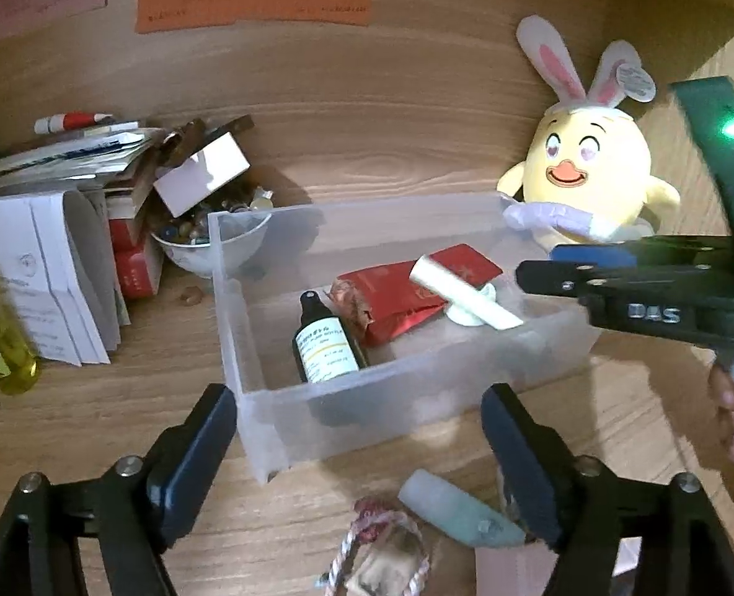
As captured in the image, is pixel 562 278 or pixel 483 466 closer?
pixel 562 278

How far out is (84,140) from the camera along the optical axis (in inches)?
7.51

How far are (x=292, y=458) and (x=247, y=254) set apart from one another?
15.4cm

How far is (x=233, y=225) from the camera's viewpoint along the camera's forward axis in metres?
0.25

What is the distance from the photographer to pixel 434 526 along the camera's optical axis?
170 millimetres

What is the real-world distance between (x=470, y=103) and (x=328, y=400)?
35.5 centimetres

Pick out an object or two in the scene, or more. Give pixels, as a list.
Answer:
- rope-tied pouch (378,564)

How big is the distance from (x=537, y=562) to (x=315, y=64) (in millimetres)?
396

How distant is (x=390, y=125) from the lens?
0.36 metres

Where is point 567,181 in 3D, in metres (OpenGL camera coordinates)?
(0.199, 0.114, -0.327)

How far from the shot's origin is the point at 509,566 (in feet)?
0.45

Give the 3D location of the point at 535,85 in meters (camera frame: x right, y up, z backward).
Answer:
(0.200, 0.250, -0.367)

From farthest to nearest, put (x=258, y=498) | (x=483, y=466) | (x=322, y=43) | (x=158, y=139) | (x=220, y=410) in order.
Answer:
(x=322, y=43) → (x=158, y=139) → (x=483, y=466) → (x=258, y=498) → (x=220, y=410)

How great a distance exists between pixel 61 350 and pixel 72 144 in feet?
0.48

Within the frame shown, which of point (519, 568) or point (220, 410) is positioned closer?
point (220, 410)

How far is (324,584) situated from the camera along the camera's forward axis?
0.14 m

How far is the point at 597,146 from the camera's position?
0.30 meters

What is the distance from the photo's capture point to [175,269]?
31.7cm
